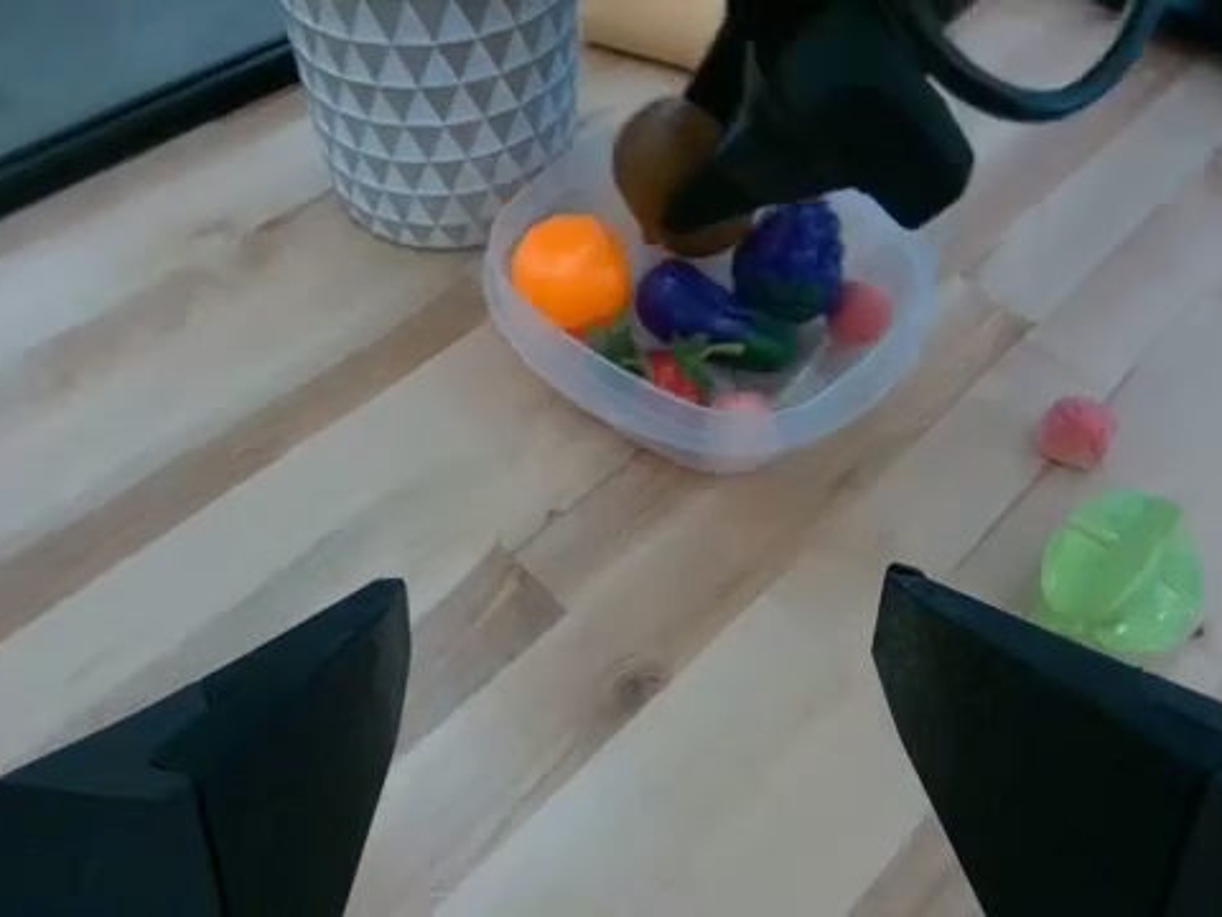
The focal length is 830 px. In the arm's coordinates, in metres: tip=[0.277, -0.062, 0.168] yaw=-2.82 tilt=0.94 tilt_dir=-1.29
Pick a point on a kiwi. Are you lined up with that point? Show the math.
Kiwi: pixel (660, 169)
Spot straight below the gripper: (563, 845)
Gap right in the image ≈ 0.033 m
Gap up in the image ≈ 0.225 m
Image right, in the arm's axes = (cos(yaw), sin(yaw)) = (cos(-2.82), sin(-2.82)) = (-0.949, -0.316)
Image up, in the arm's axes = (-sin(yaw), cos(yaw)) = (0.316, -0.949)
Move = gap right × image right + gap up × image up = 0.033 × (-0.949, -0.316) + 0.225 × (0.316, -0.949) = (0.040, -0.224) m
Target = tip + move = (0.277, -0.062) + (0.040, -0.224) = (0.317, -0.286) m
Length of the move = √(0.040² + (-0.224)²) = 0.228 m
Lined up (within 0.02 m)? 0.228 ≥ 0.02, so no
